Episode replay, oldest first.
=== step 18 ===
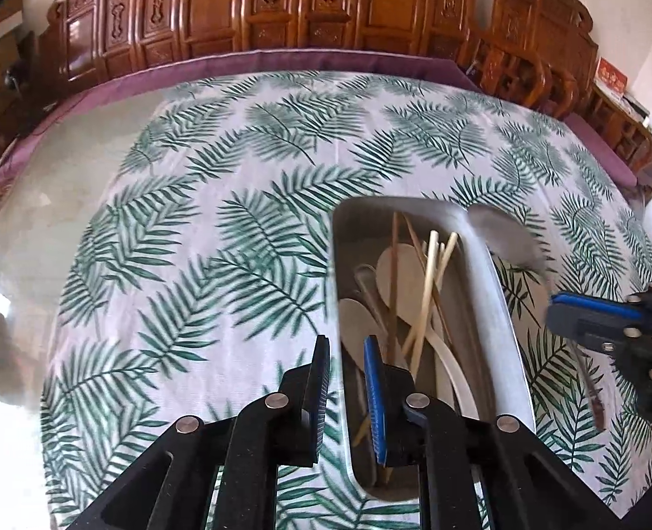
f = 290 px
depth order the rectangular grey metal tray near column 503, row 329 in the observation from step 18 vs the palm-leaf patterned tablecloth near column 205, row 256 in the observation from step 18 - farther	the palm-leaf patterned tablecloth
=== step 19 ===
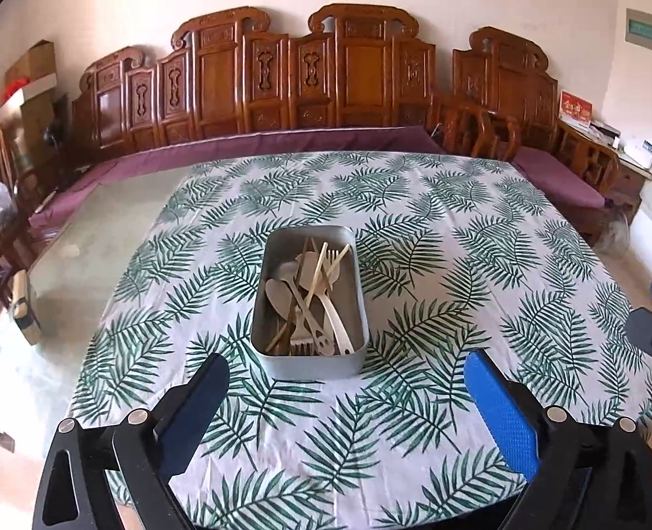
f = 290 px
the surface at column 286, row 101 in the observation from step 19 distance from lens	1228 millimeters
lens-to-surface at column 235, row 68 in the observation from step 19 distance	1136 millimeters
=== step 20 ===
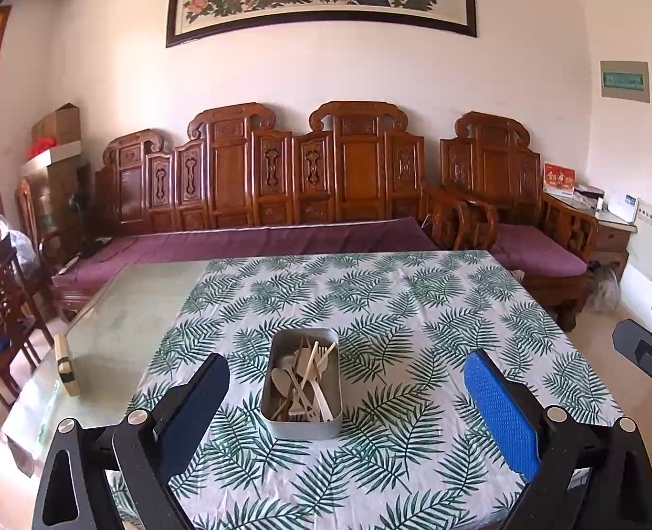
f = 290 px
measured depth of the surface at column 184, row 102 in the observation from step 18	418 millimeters
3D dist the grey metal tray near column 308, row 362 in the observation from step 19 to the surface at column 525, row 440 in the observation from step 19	234 millimeters
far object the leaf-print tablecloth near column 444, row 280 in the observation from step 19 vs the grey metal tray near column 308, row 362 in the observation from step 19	the leaf-print tablecloth
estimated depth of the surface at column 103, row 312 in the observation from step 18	214 millimeters
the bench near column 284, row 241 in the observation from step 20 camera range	1332 millimeters
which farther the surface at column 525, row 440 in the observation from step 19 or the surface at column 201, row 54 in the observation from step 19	the surface at column 201, row 54 in the observation from step 19
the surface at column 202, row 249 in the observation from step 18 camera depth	255 millimeters
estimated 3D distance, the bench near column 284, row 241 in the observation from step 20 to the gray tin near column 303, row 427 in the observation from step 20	1030 millimeters
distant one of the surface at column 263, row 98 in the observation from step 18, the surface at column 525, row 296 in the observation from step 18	the surface at column 263, row 98 in the observation from step 18
